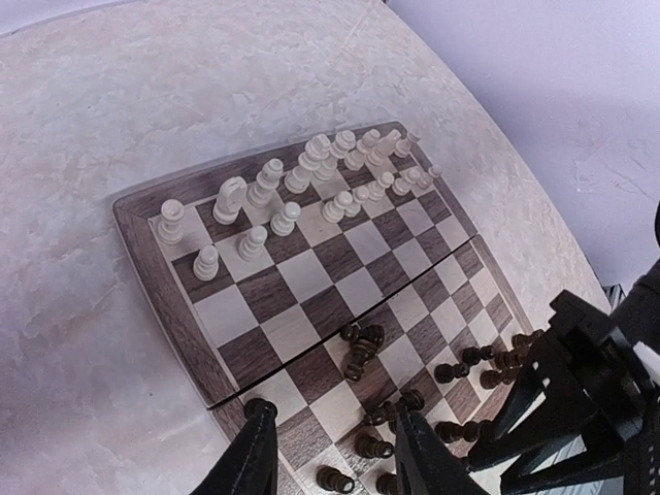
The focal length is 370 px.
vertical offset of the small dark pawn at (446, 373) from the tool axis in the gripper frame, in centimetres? down: 10.7
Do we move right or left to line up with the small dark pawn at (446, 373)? right
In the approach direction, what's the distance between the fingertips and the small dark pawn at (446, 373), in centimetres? 12.2
